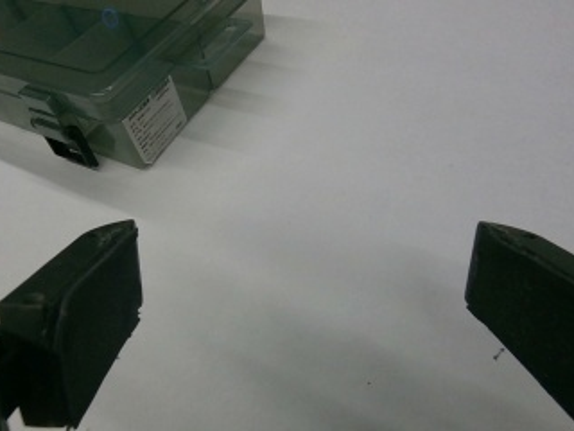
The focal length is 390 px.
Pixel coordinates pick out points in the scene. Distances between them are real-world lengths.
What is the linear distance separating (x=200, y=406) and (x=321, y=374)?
4.1cm

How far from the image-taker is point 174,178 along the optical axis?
0.18m

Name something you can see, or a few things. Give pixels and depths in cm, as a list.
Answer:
- box [78, 69]: 16.3 cm

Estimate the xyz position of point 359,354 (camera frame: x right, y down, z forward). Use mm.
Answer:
(24, 46, 129)

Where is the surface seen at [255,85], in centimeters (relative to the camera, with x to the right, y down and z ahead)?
(-1.8, -7.3, 21.9)

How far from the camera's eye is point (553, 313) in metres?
0.07

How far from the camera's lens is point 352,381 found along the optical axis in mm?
124

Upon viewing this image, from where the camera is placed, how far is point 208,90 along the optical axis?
0.21 m

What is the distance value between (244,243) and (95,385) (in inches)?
3.65

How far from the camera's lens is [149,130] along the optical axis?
179 mm

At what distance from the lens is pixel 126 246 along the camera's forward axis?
82 millimetres

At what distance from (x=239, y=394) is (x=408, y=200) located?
99mm

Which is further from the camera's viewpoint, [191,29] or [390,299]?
[191,29]

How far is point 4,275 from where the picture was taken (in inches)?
6.29

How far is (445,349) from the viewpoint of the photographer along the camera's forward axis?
127mm

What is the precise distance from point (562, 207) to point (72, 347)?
0.17m

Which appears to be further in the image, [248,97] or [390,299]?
[248,97]

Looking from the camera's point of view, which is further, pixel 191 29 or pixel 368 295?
pixel 191 29
